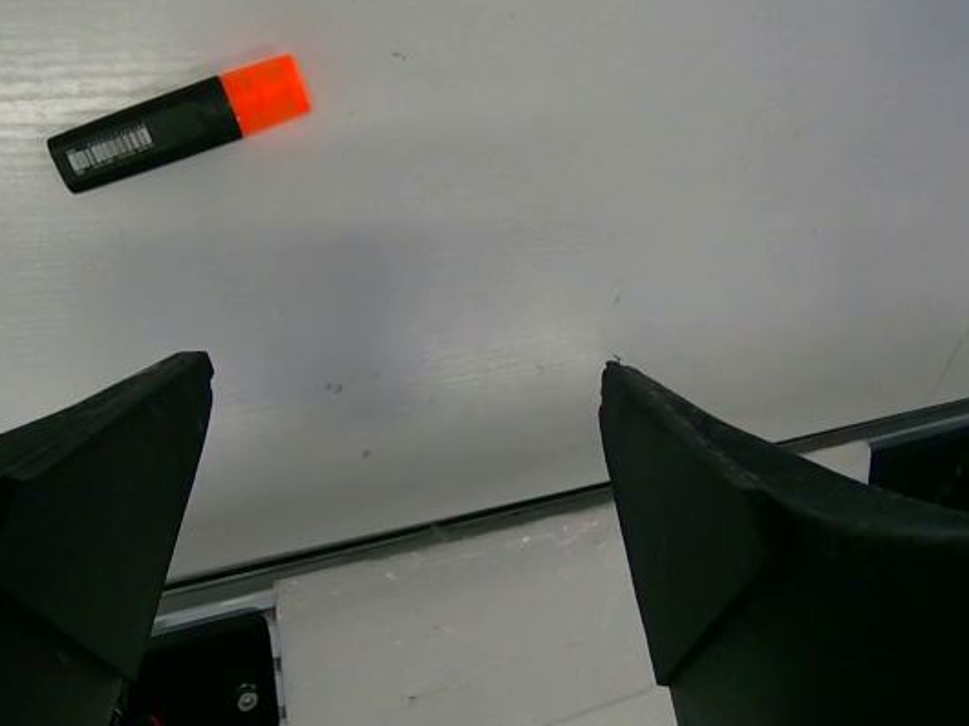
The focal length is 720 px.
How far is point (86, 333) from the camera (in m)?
0.31
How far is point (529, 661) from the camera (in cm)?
42.2
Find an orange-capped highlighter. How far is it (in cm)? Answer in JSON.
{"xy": [223, 108], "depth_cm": 29.5}
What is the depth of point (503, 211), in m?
0.36
